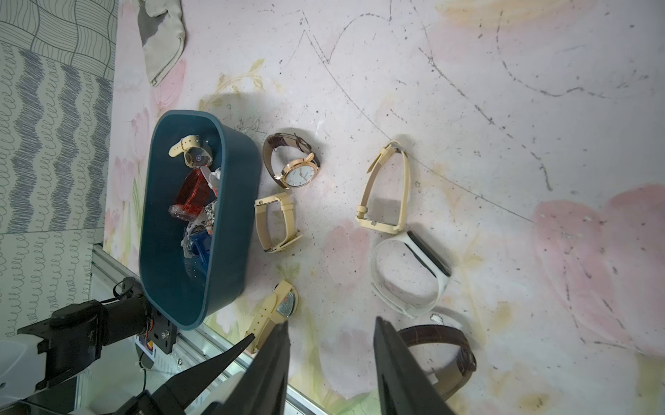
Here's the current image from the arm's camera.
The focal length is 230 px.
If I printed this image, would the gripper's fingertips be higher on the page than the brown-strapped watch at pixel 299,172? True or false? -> False.
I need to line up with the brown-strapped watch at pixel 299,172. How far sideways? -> 1.4 inches to the left.
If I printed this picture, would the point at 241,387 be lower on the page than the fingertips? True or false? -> True.
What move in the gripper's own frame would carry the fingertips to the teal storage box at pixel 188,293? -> 8.3 inches to the left, 7.0 inches down and 7.4 inches forward.
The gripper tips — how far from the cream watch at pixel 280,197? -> 7.3 inches.
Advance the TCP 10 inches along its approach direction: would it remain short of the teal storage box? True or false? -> False.
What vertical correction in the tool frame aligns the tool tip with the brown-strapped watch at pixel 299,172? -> 0.1 inches up.
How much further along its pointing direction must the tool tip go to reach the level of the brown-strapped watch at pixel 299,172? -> 7.0 inches.
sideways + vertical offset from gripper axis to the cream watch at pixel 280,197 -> 2.2 inches to the left and 1.0 inches down.
